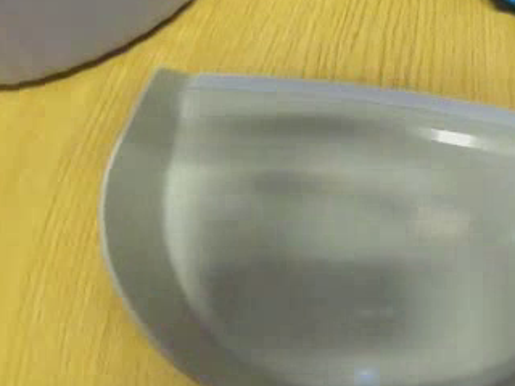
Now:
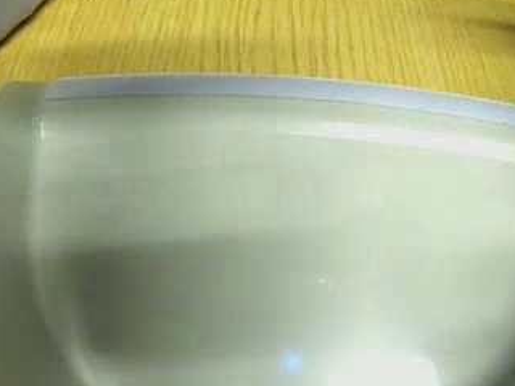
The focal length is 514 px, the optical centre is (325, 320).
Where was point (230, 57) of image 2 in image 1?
[328, 69]
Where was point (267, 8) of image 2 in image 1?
[367, 32]
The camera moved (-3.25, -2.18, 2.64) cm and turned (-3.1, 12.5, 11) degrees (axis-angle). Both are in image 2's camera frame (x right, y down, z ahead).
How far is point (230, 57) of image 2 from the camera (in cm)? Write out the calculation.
In image 1: (328, 69)
Lens distortion: too large to triangulate
Depth ≈ 16.7 cm
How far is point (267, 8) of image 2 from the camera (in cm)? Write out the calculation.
In image 1: (367, 32)
Lens distortion: too large to triangulate
Depth ≈ 17.2 cm
